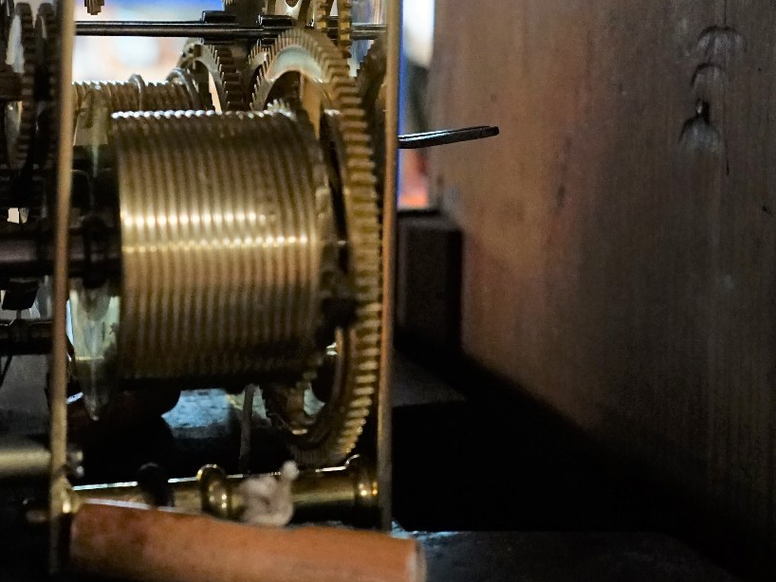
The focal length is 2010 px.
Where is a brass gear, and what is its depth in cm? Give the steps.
Location: (358, 204)
Opposite edges: (321, 33), (342, 458)
Span in pixels = √((342 − 321)² + (458 − 33)²) = 426 px
Physical span ≈ 7.6 cm
Depth = focal length × physical span / span in pixels = 2010 × 7.6 / 426 = 35.9 cm
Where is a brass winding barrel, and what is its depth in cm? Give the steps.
Location: (221, 245)
Opposite edges: (218, 114), (221, 377)
Span in pixels = √((221 − 218)² + (377 − 114)²) = 263 px
Physical span ≈ 4.6 cm
Depth = focal length × physical span / span in pixels = 2010 × 4.6 / 263 = 35.2 cm
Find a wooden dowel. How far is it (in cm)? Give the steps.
Location: (250, 557)
Opposite edges: (71, 536), (424, 579)
Span in pixels = √((424 − 71)² + (579 − 536)²) = 356 px
Physical span ≈ 5.7 cm
Depth = focal length × physical span / span in pixels = 2010 × 5.7 / 356 = 32.2 cm
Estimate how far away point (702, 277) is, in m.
0.406
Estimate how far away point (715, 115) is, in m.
0.401
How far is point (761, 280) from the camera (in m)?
0.385
